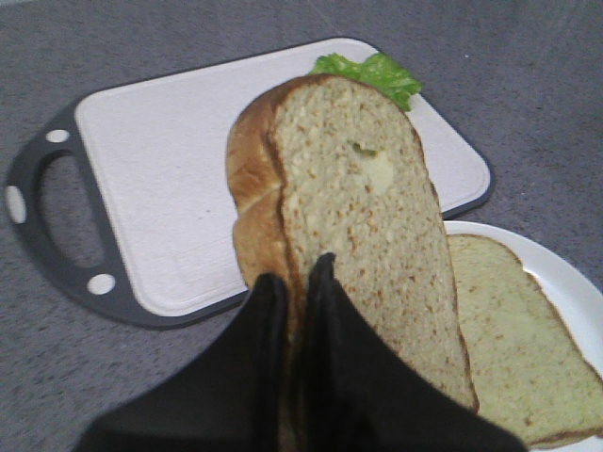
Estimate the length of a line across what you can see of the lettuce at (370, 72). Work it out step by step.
Actual size ~ 9.6 cm
Edges: (327, 55), (418, 91)
Size in the image = sqrt((418 - 327)**2 + (91 - 55)**2) = 98 px
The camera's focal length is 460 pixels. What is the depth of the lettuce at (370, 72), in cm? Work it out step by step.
Depth = focal length * actual size / size in the image = 460 * 9.6 / 98 = 45.1 cm
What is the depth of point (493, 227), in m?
0.337
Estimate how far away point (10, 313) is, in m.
0.295
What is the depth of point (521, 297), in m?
0.303
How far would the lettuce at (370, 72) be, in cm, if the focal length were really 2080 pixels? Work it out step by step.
Depth = focal length * actual size / size in the image = 2080 * 9.6 / 98 = 203.8 cm
